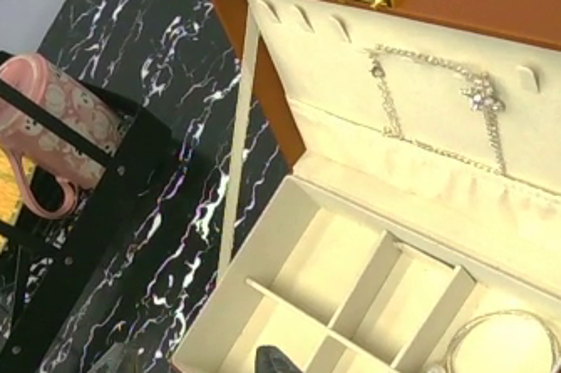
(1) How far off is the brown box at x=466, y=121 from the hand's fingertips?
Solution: ~245 millimeters.
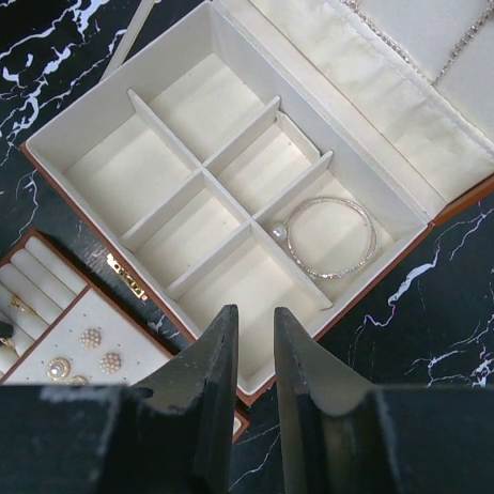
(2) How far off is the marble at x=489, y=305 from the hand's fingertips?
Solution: ~266 millimeters.
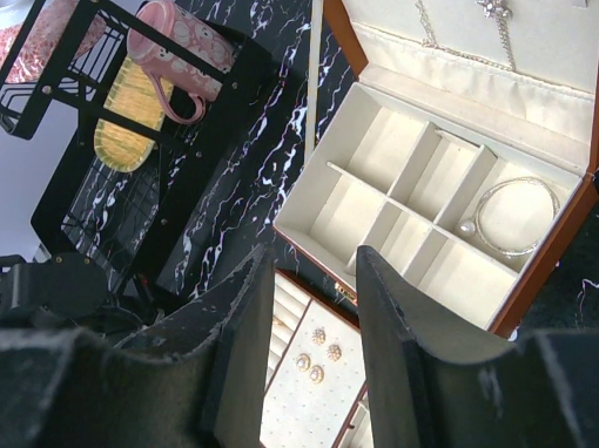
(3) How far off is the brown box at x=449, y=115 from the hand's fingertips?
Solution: ~272 millimeters.
